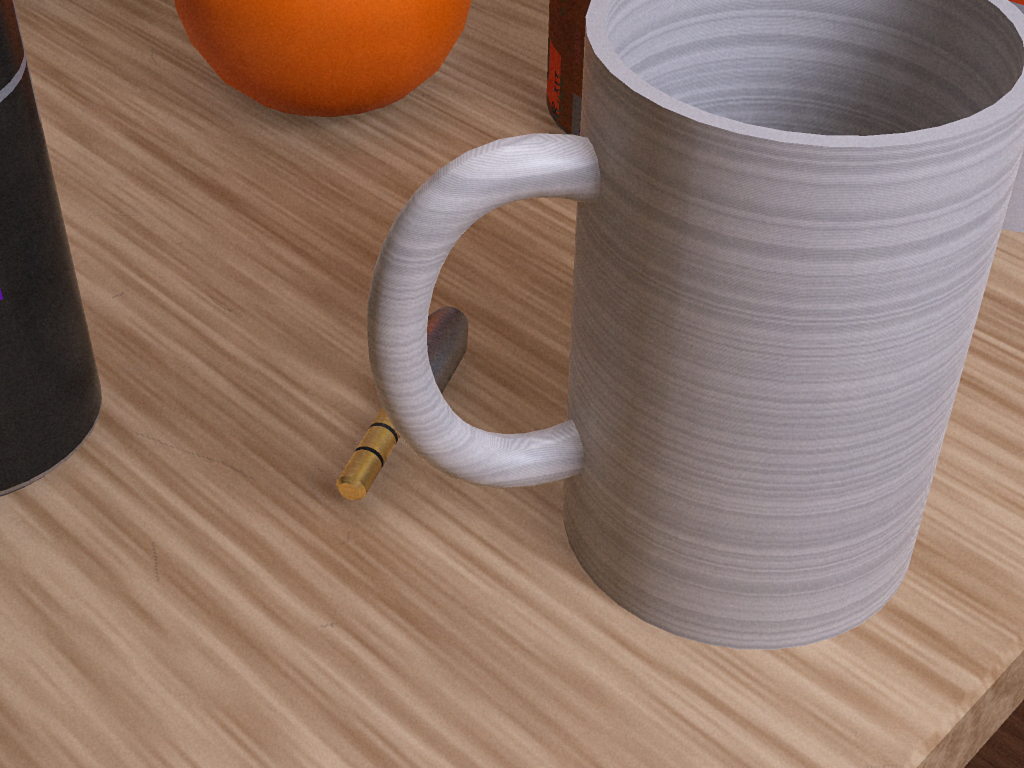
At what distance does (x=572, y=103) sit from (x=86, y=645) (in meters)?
0.196

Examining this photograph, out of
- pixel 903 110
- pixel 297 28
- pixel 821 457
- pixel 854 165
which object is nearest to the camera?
pixel 854 165

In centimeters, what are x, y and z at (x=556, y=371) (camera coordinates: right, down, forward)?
(1.0, -0.3, 32.3)

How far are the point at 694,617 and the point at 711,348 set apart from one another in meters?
0.061

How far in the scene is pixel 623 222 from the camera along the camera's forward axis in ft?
0.725

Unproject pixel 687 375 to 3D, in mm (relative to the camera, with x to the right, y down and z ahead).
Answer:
(28, -1, 228)

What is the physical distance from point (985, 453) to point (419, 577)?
0.400ft

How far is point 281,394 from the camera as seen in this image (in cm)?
31.6

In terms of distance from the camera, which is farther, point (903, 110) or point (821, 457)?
point (903, 110)

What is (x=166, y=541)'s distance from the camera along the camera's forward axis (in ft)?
0.925

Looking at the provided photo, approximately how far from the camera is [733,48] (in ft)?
0.845

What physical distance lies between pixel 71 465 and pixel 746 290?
15.4cm

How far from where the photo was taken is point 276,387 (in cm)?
31.7

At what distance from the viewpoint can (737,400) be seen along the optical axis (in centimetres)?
22.6

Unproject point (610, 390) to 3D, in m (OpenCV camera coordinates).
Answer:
(0.016, 0.001, 0.243)

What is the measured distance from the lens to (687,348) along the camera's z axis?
0.737ft

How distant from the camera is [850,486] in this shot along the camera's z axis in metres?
0.239

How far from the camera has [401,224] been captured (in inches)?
8.82

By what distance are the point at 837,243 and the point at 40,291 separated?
0.487ft

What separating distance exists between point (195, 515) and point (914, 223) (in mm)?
153

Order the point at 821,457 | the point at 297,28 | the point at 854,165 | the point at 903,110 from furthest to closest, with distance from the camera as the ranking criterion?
the point at 297,28 → the point at 903,110 → the point at 821,457 → the point at 854,165

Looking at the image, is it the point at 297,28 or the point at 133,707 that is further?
the point at 297,28
